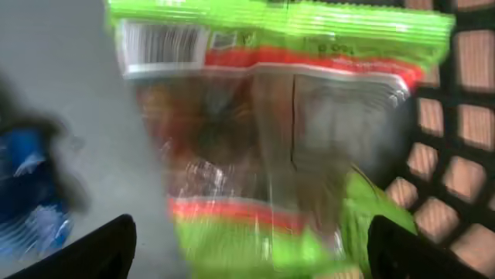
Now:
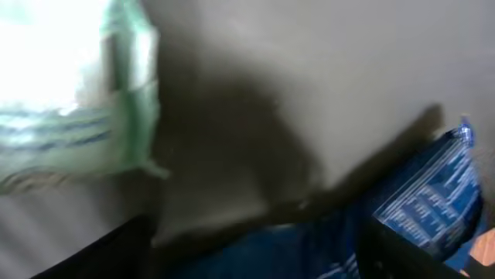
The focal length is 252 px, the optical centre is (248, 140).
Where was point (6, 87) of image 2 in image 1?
out of view
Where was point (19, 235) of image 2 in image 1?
out of view
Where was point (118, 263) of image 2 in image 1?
on the gripper
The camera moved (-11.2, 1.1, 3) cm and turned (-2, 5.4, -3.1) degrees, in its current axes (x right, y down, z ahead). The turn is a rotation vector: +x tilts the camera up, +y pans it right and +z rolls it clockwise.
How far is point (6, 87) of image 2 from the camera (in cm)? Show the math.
In image 1: out of view, so can't triangulate
Estimated depth ≈ 6.6 cm
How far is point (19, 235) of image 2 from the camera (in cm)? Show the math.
In image 1: out of view, so can't triangulate
Estimated depth ≈ 8.9 cm
